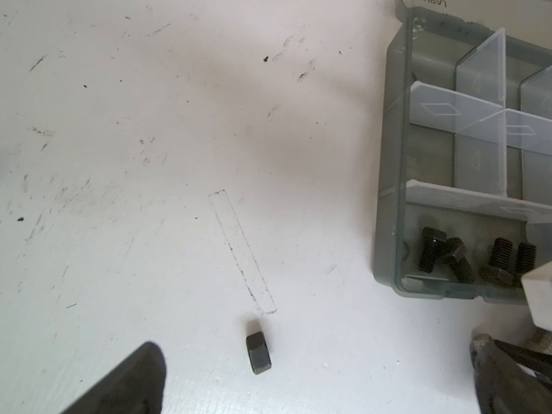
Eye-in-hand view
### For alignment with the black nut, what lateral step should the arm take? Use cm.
Left: 3.9cm

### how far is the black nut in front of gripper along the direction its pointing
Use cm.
7.1cm

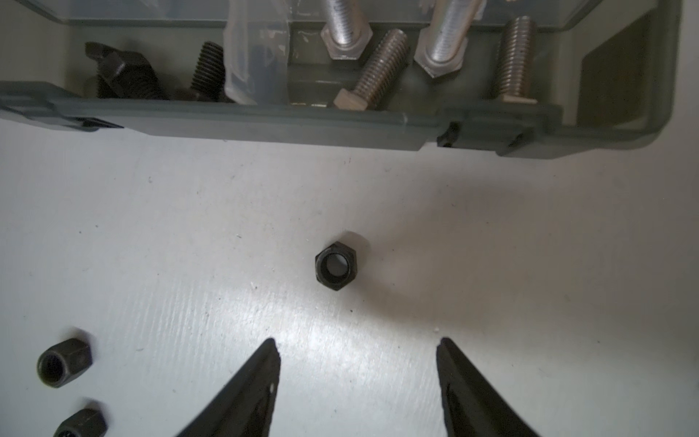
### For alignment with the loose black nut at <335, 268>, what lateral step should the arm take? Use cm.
Left: 1.1cm

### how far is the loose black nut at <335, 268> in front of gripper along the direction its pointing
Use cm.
4.5cm

